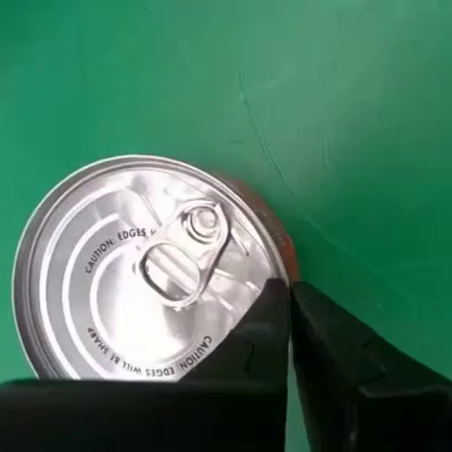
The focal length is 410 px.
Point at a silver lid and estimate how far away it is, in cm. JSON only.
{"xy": [148, 258], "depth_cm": 12.8}
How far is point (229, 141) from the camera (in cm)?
13.2
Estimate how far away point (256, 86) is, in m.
0.128
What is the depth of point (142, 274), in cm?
12.9
